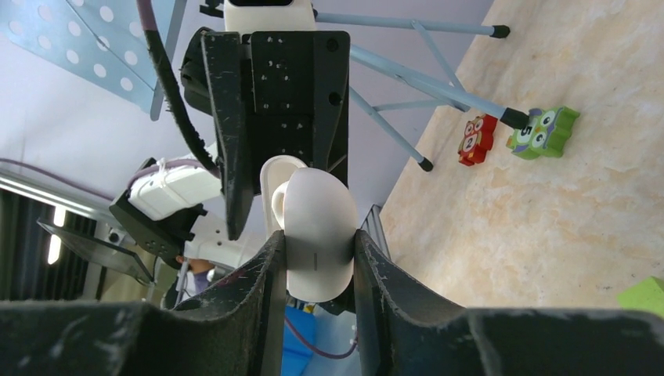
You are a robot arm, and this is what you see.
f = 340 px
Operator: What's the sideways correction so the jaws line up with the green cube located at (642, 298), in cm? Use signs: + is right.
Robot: +19
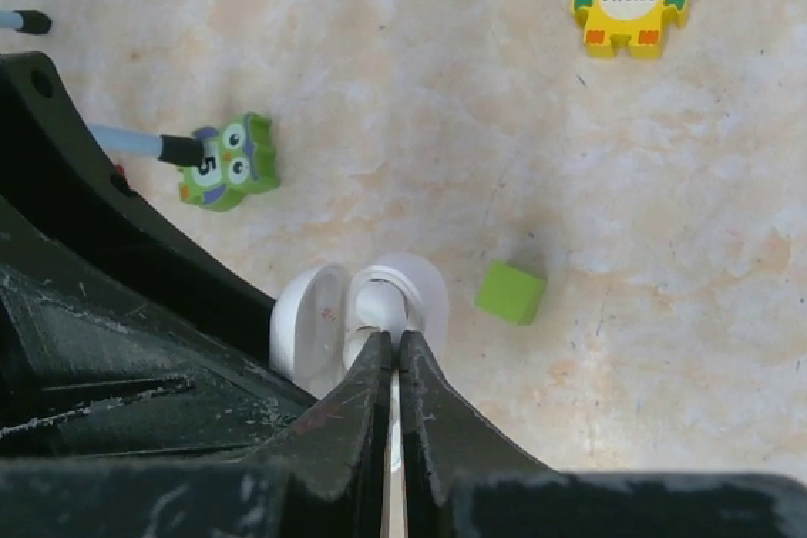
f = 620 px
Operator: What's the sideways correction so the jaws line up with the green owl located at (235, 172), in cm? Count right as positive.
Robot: -11
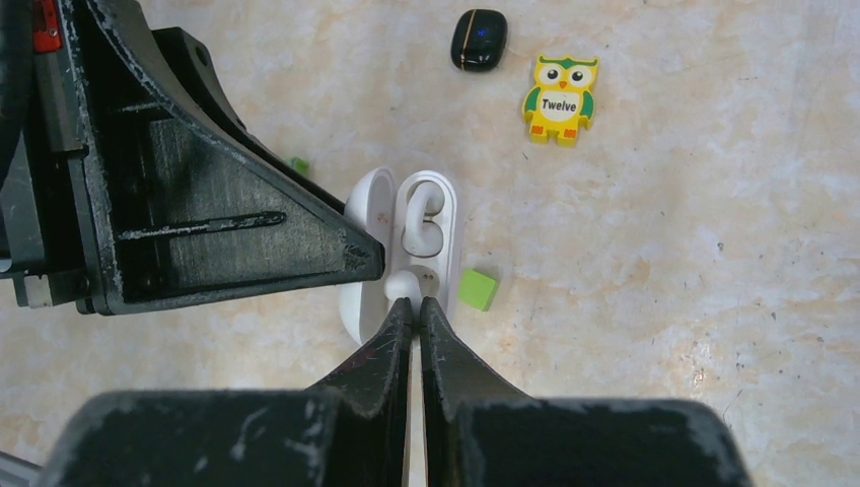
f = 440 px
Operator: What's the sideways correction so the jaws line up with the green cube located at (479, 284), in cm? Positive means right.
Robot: +4
